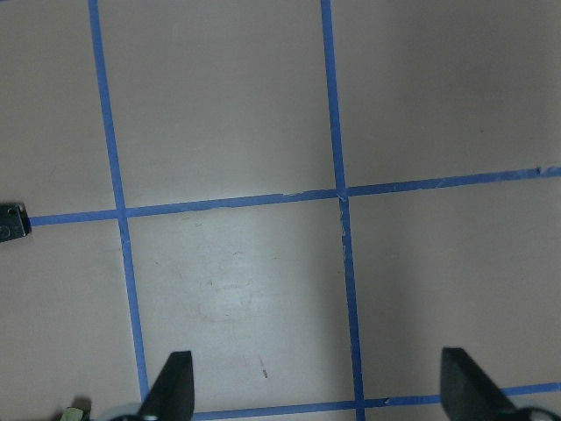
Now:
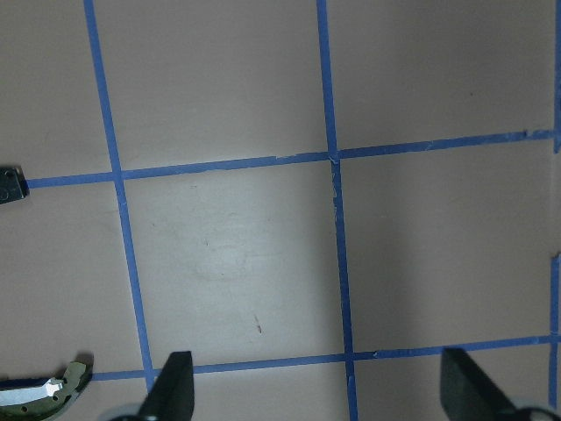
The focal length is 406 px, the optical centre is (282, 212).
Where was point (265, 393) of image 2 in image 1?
out of view
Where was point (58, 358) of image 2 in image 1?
[54, 402]
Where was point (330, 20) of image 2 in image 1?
[337, 59]
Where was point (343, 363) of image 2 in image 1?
[353, 411]
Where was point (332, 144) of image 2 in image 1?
[340, 181]
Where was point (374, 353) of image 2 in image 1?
[386, 401]
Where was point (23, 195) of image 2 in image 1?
[25, 232]
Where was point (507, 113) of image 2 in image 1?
[519, 150]
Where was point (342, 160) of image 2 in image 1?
[350, 198]
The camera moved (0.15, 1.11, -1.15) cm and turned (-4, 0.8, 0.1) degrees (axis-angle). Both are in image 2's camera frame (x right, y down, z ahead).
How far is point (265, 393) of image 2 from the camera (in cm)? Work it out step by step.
Match in image 1: out of view, so can't triangulate
Estimated depth ~ 49.3 cm
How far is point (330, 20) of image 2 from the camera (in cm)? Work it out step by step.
Match in image 1: (337, 59)
Lens distortion: small
With the camera's turn undone = (337, 59) rotated by (4, -0.8, -0.1) degrees = (332, 26)
Shift in y = 26 - 20 = 6 px, too small to triangulate
Estimated depth ~ 42.0 cm
